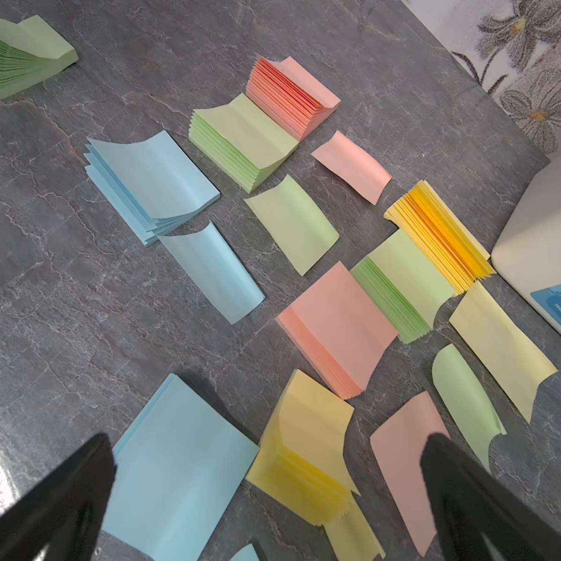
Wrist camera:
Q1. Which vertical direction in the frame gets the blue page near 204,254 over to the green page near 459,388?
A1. down

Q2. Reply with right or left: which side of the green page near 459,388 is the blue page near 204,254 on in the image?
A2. left

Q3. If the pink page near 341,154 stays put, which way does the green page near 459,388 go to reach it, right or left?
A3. left

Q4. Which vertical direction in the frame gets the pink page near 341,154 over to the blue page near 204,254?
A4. down

